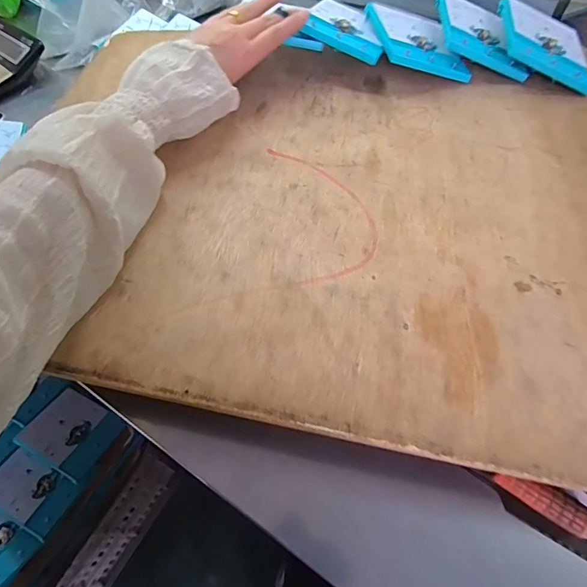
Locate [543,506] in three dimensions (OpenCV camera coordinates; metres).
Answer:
(0.151, 0.128, 0.279)

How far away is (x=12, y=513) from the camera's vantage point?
48.3 centimetres

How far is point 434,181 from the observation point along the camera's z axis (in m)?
0.365

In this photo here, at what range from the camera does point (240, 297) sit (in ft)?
0.993

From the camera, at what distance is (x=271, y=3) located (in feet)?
1.278

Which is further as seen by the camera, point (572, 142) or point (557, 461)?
point (572, 142)

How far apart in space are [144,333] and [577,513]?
0.293 meters

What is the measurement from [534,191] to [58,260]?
15.20 inches

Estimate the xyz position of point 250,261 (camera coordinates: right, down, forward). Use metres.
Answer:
(-0.036, -0.027, 0.319)

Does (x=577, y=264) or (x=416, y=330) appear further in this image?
(x=577, y=264)

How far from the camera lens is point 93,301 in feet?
0.958

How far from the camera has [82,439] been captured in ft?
1.778

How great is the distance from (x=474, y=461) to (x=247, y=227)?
8.84 inches

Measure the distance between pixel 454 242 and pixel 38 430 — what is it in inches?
22.49

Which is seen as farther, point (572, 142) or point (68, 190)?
point (572, 142)

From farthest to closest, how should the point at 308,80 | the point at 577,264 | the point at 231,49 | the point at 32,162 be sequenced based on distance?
the point at 308,80 > the point at 231,49 > the point at 577,264 > the point at 32,162

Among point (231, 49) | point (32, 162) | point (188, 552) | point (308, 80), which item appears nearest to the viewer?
point (32, 162)

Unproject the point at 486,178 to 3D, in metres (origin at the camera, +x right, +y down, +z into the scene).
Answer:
(0.170, -0.105, 0.368)

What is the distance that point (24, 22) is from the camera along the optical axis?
26.48 inches

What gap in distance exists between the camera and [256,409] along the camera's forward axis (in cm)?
26.3

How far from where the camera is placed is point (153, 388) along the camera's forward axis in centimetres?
26.5

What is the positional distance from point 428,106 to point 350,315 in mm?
264

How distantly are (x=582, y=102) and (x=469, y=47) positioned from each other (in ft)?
0.411
